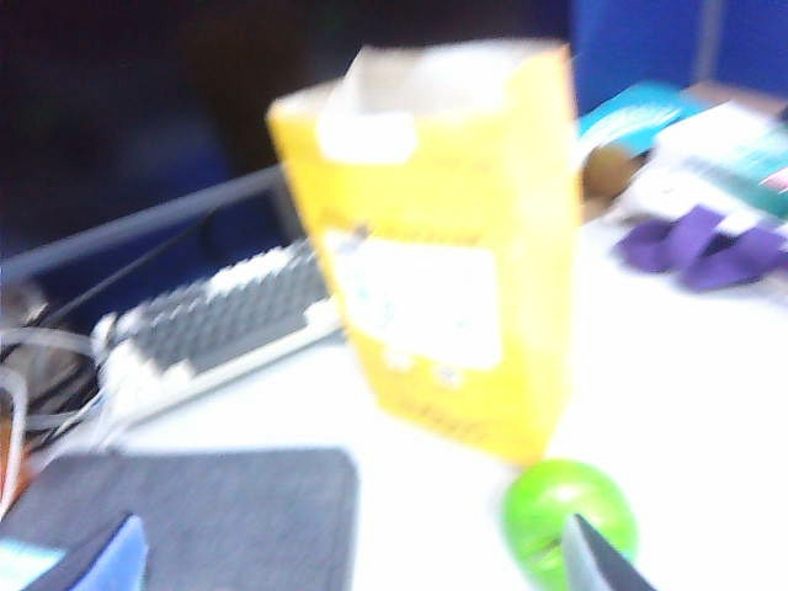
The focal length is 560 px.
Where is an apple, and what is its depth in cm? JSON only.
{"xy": [557, 489], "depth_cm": 32.0}
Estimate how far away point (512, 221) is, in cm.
29.0
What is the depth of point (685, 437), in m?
0.421
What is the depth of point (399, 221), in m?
0.317
